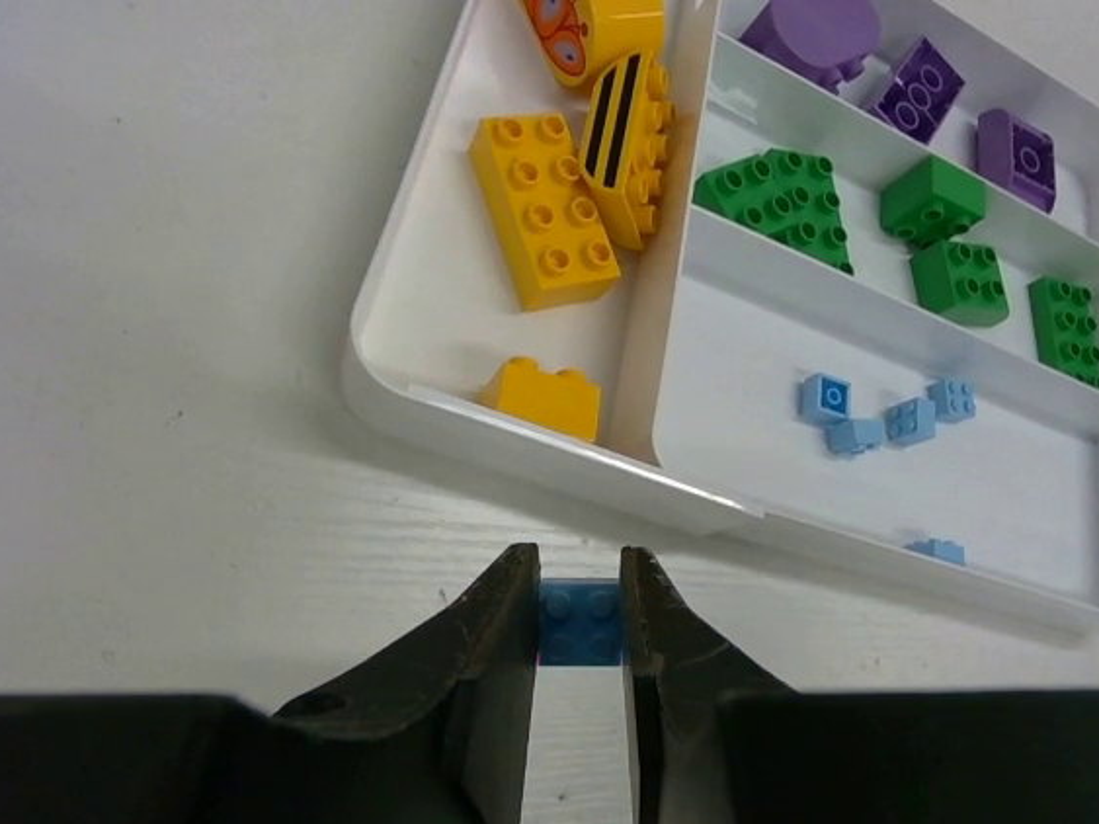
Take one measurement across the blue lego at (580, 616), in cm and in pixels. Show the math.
Actual size ~ 1.5 cm
Opposite edges: (580, 580), (580, 664)
Apparent size = 664 - 580 = 84 px
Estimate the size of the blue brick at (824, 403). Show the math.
Actual size ~ 2.0 cm
Opposite edges: (824, 373), (824, 424)
Apparent size = 424 - 373 = 51 px
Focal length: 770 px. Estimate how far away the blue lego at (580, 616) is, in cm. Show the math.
Depth = focal length * actual size / apparent size = 770 * 1.5 / 84 = 13.8 cm
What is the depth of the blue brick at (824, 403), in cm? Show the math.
Depth = focal length * actual size / apparent size = 770 * 2.0 / 51 = 30.2 cm
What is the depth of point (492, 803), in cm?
8.8
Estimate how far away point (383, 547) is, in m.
0.234
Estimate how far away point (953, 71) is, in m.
0.359
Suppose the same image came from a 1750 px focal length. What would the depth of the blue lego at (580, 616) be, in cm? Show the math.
Depth = focal length * actual size / apparent size = 1750 * 1.5 / 84 = 31.2 cm
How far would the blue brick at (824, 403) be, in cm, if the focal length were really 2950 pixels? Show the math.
Depth = focal length * actual size / apparent size = 2950 * 2.0 / 51 = 115.7 cm
